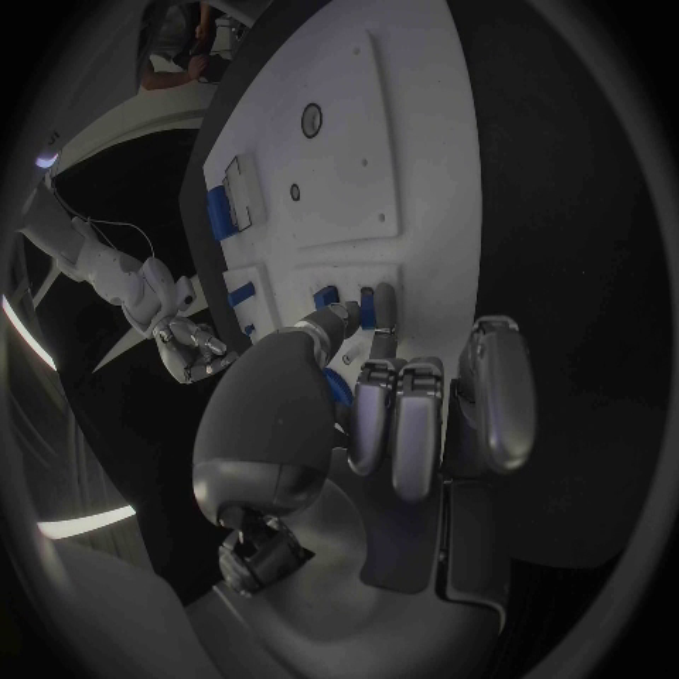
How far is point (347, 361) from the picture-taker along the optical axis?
184 millimetres

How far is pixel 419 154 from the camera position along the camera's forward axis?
8.7 centimetres

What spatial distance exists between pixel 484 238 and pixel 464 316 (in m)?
0.04

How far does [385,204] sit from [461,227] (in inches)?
1.86

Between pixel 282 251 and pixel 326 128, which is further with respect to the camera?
pixel 282 251

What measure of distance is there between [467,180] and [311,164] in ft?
0.35

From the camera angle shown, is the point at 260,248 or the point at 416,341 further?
the point at 260,248

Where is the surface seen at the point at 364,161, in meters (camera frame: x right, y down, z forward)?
(0.013, -0.090, 0.101)

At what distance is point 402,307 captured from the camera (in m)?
0.14

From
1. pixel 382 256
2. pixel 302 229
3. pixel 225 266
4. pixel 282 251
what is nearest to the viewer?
pixel 382 256

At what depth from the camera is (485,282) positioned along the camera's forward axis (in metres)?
0.10

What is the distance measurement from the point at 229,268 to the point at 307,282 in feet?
0.70

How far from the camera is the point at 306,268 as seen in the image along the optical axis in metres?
0.18

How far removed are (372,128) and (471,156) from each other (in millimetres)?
58

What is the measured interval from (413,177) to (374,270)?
5.7 centimetres

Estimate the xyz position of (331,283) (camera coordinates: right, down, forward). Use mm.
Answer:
(-10, -39, 164)

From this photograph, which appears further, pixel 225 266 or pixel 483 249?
pixel 225 266

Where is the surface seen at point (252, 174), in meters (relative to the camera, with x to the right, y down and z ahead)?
(-0.098, -0.143, 0.166)

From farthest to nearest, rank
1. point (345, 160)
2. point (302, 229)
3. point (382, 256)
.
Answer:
point (302, 229) → point (382, 256) → point (345, 160)

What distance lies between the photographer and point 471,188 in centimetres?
7.9

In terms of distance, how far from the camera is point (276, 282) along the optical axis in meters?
0.23

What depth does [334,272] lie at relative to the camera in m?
0.16

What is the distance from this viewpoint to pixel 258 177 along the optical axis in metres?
0.17
